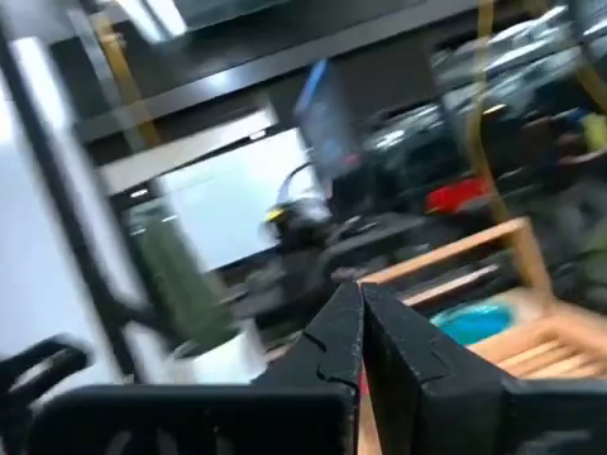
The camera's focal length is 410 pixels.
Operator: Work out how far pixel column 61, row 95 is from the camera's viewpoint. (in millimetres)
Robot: 3177 mm
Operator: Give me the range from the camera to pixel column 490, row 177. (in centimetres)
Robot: 232.6 cm
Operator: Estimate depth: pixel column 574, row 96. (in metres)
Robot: 3.303 m
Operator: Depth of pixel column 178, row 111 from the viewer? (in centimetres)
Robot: 333.5 cm
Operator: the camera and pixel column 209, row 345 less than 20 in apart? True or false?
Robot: false
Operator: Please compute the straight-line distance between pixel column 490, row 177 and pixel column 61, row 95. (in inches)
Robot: 122.2 in
